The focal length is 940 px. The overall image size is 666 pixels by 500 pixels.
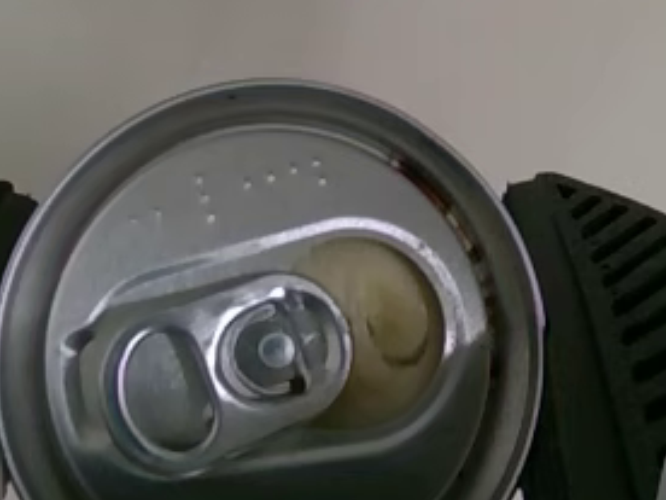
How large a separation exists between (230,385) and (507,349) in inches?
1.17

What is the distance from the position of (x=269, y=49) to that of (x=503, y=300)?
16.7cm

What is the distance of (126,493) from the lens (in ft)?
0.331

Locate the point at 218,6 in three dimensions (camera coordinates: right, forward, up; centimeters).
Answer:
(-3.2, 25.4, 6.7)

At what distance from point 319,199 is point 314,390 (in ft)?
0.068

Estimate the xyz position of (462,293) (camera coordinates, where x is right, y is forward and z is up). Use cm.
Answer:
(1.4, 10.4, -0.5)

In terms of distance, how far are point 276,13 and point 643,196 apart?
0.382 feet

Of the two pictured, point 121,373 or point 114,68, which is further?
point 114,68

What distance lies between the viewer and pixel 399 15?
0.858ft

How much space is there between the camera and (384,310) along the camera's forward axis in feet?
0.340

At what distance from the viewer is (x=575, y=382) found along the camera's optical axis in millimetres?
90

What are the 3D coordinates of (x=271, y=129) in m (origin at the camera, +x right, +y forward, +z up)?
(-0.007, 0.106, 0.014)

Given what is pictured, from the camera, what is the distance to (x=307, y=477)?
0.334 ft

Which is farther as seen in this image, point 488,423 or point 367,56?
point 367,56

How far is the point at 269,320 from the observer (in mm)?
100

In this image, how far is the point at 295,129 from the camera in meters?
0.106

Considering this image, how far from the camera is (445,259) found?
10.4 cm

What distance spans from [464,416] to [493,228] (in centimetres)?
2.0

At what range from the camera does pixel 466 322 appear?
10.3cm

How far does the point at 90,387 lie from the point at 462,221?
0.142 ft

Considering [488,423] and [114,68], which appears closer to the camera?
[488,423]
